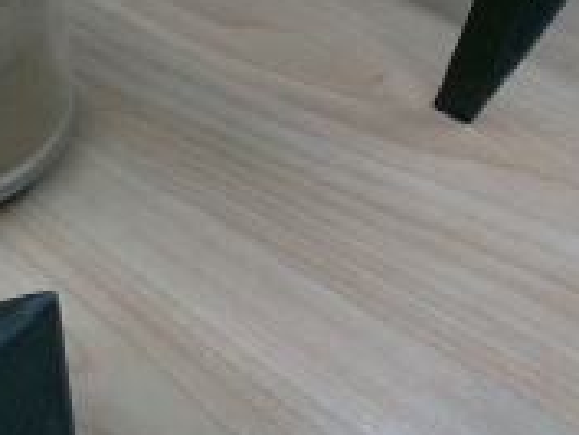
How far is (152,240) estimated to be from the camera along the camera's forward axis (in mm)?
174

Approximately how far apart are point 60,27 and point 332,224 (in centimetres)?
8.1

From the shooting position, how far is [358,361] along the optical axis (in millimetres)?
159

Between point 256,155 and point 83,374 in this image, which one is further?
point 256,155

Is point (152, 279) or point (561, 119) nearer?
point (152, 279)

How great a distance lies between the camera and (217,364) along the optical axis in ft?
0.497

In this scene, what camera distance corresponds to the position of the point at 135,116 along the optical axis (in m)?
0.207

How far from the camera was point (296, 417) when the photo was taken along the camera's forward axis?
0.477ft

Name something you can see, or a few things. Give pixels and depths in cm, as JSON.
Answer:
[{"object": "rack", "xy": [502, 8], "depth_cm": 20.9}]

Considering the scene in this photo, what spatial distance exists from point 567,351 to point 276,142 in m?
0.100

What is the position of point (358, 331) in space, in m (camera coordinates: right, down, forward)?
(0.016, 0.027, 0.165)

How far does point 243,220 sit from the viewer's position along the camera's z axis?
185 millimetres

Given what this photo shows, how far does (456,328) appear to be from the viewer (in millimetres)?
171

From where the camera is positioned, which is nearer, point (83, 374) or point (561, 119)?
point (83, 374)

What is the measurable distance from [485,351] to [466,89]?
0.322ft

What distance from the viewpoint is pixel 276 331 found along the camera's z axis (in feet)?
0.528

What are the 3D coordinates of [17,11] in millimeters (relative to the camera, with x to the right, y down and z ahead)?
(-55, -42, 154)

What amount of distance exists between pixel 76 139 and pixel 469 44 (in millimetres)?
120
